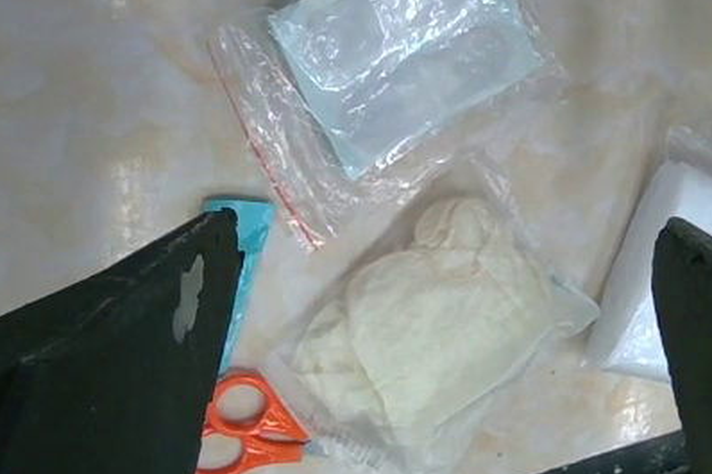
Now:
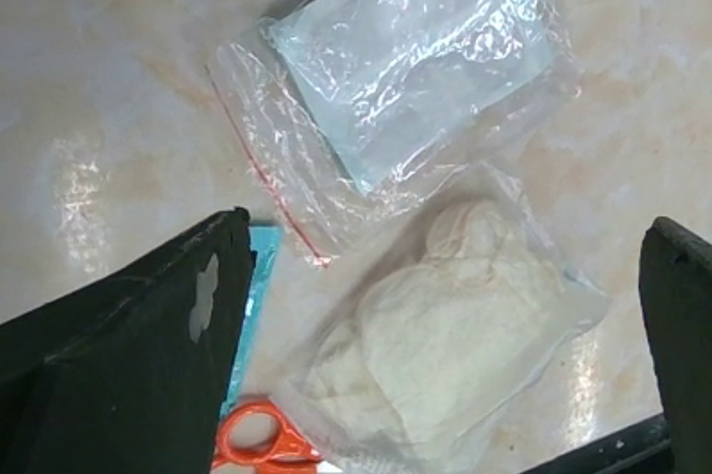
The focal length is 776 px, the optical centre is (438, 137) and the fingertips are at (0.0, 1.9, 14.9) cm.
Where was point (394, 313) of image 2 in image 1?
[381, 296]
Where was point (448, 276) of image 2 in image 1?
[434, 264]
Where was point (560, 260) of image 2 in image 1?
[546, 263]
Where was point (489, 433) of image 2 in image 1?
[472, 431]
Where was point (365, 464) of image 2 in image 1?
[347, 446]
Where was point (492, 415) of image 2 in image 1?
[474, 409]
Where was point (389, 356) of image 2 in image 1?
[373, 338]
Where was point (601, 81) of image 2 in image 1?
[588, 92]
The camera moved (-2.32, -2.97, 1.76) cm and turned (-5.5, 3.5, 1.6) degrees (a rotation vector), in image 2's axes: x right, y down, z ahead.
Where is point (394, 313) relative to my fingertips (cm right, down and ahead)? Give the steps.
Match in image 1: (381, 296)
Lens distortion: small
Corrected for the turn = (381, 296) rotated by (5.5, -3.5, -1.6) degrees = (338, 223)
Disparity in y = 223 − 313 = -90 px
Pixels from centre = 223 − 137 = 86 px
Depth = (focal length × move down − pixels from centre × move ahead) ÷ disparity = (776 × (-2.97) − 86 × 1.76) ÷ (-90) = (-2304.72 − 151.36) ÷ (-90) = -2456.08 ÷ (-90) = 27.3 cm
Right of the camera = (x − centre x) × depth ÷ focal length = (394 − 438) × 27.3 ÷ 776 = -1.5 cm
Down from the camera = (y − centre y) × depth ÷ focal length = (313 − 137) × 27.3 ÷ 776 = 6.2 cm
Offset = (right, down, depth) − fingertips = (-1.5, 6.2, 27.3) − (0.0, 1.9, 14.9) = (-1.5, 4.3, 12.4) cm
If I closed now, would that point be between the fingertips? no
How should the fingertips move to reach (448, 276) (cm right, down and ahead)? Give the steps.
Match in image 1: (434, 264)
Lens distortion: small
Corrected for the turn = (434, 264) rotated by (5.5, -3.5, -1.6) degrees = (389, 189)
Disparity in y = 189 − 276 = -87 px
Pixels from centre = 189 − 137 = 52 px
Depth = (focal length × move down − pixels from centre × move ahead) ÷ disparity = (776 × (-2.97) − 52 × 1.76) ÷ (-87) = (-2304.72 − 91.52) ÷ (-87) = -2396.24 ÷ (-87) = 27.5 cm
Right of the camera = (x − centre x) × depth ÷ focal length = (448 − 438) × 27.5 ÷ 776 = 0.4 cm
Down from the camera = (y − centre y) × depth ÷ focal length = (276 − 137) × 27.5 ÷ 776 = 4.9 cm
Offset = (right, down, depth) − fingertips = (0.4, 4.9, 27.5) − (0.0, 1.9, 14.9) = (0.4, 3.0, 12.6) cm
If I closed now, would that point be between the fingertips? no
